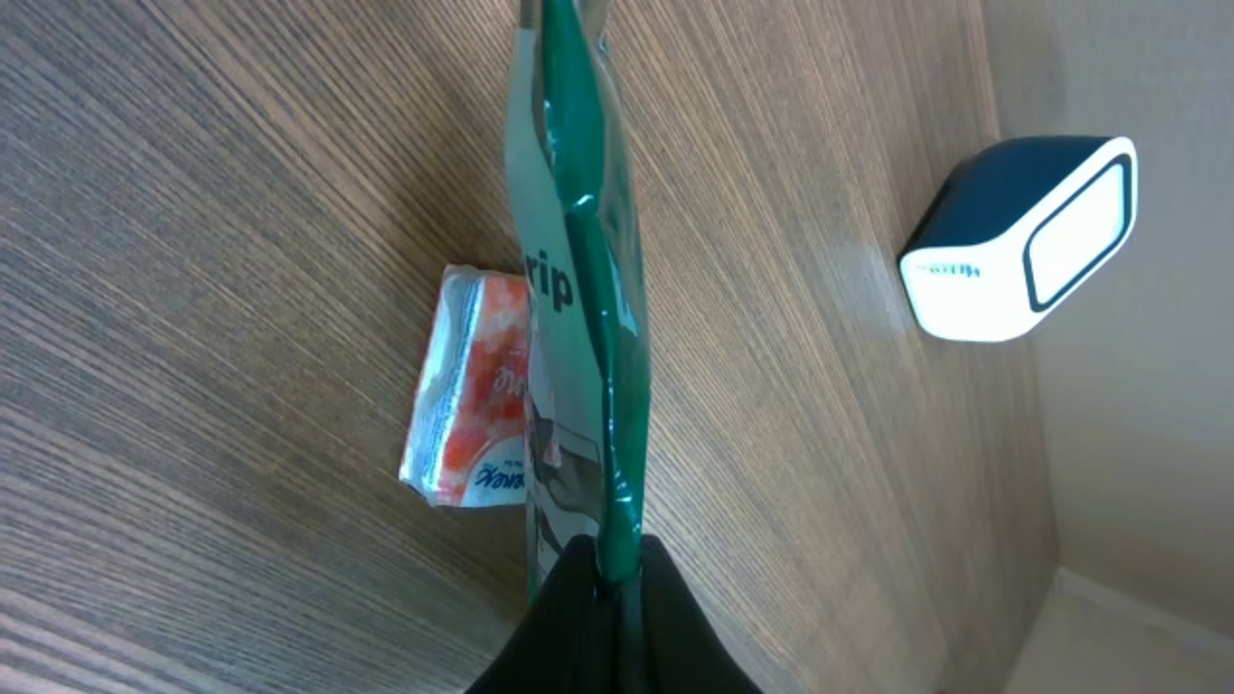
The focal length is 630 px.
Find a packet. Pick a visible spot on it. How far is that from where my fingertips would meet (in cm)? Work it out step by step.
Where the fingertips would meet: at (612, 570), depth: about 9.5 cm
Packet: at (459, 469), depth: about 19.2 cm
Ahead = object depth - fingertip depth = 19.2 - 9.5 = 9.7 cm
Right of the fingertips: about -4.8 cm
Down from the fingertips: about 0.3 cm
Straight-line distance = sqrt(ahead^2 + right^2 + down^2) = sqrt(9.7^2 + (-4.8)^2 + 0.3^2) = 10.8 cm
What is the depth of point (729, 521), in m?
0.34
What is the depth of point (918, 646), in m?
0.57
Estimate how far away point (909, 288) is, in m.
0.40
